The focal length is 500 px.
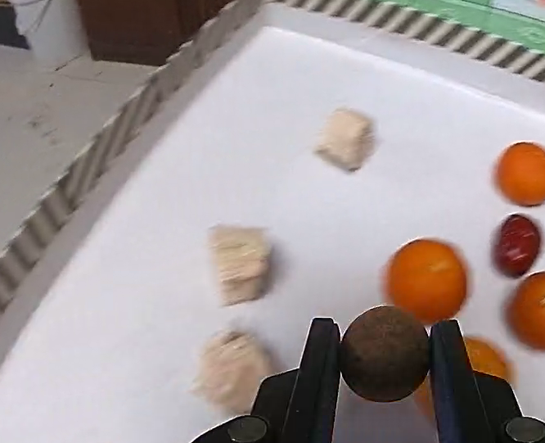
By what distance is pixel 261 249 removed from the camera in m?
0.176

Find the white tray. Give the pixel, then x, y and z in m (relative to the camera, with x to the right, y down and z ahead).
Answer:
(307, 67), at (0.018, -0.088, 0.279)

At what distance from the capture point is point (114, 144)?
0.211 m

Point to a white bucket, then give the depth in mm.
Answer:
[45, 10], 1533 mm

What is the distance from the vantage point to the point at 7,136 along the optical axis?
149.0cm

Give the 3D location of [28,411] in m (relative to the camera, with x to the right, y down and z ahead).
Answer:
(-0.097, 0.071, 0.169)

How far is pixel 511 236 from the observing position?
0.623 ft

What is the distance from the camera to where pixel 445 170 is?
9.10 inches

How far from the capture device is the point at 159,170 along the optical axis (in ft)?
0.772

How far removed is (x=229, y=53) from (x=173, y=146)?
0.233 ft

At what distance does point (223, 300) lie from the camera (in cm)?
19.3

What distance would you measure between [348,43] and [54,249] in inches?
7.85

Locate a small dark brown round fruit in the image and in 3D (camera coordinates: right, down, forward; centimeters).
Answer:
(385, 366), at (2.5, 3.3, 10.8)

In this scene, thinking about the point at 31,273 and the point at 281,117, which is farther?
the point at 281,117

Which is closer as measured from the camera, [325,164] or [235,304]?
[235,304]

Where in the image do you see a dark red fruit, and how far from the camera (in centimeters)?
(517, 243), 18.7 centimeters

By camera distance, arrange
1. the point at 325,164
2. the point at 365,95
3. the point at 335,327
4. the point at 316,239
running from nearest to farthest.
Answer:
the point at 335,327 < the point at 316,239 < the point at 325,164 < the point at 365,95

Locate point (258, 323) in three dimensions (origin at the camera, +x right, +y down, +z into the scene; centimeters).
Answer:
(-0.6, 3.9, 18.9)

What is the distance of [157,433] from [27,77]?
1.863 metres

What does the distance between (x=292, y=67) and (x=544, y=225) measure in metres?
0.162

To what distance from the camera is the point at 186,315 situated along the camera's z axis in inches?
7.59
